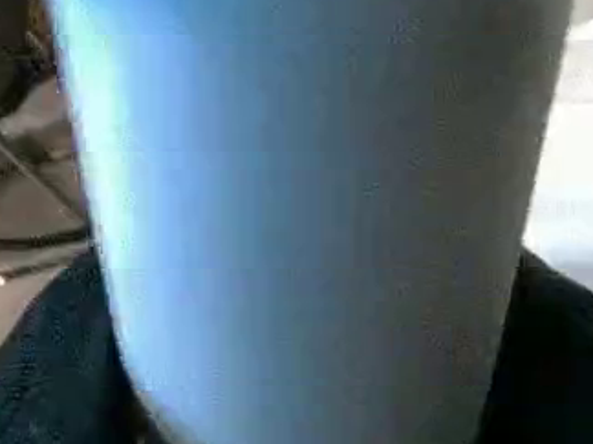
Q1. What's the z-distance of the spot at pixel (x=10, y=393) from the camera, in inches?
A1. That's 2.8 in.

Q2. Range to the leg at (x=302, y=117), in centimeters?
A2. It's about 5.3 cm away.

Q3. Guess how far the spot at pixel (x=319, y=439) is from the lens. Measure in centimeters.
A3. Somewhere near 6.9 cm.

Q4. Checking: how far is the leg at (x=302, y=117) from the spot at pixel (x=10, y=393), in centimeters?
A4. Roughly 4.2 cm in a straight line.

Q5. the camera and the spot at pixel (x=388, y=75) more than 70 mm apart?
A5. no

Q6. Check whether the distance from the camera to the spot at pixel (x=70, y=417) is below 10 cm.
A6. yes

